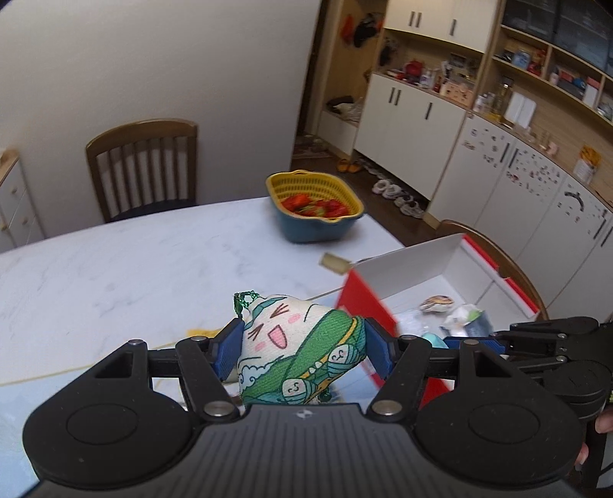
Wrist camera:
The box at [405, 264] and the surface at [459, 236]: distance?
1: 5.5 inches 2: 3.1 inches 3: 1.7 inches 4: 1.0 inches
1
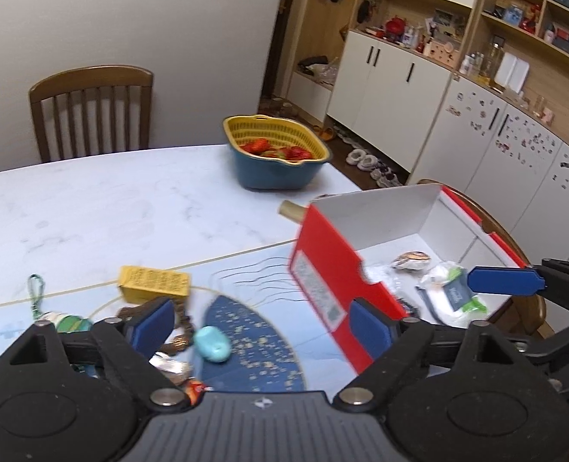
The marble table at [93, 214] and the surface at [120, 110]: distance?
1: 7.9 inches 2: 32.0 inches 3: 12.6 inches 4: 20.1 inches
2
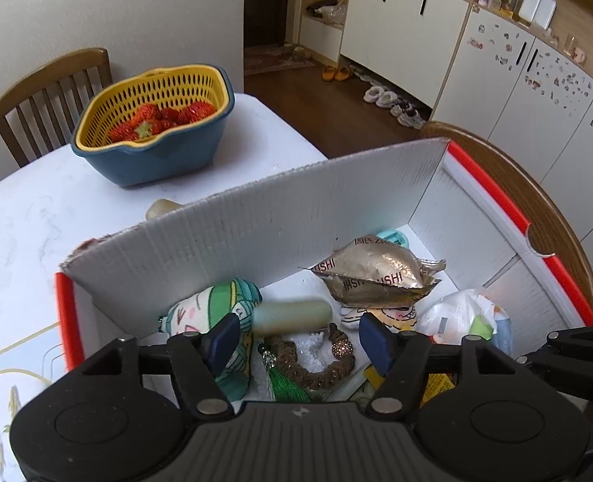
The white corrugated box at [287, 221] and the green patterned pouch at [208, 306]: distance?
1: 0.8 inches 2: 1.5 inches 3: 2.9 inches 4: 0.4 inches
3
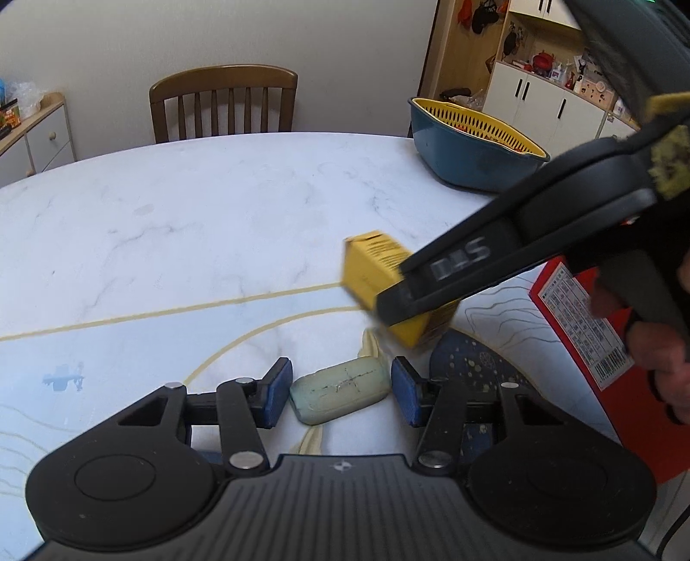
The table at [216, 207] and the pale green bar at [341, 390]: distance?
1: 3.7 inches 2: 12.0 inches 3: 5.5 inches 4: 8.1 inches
4
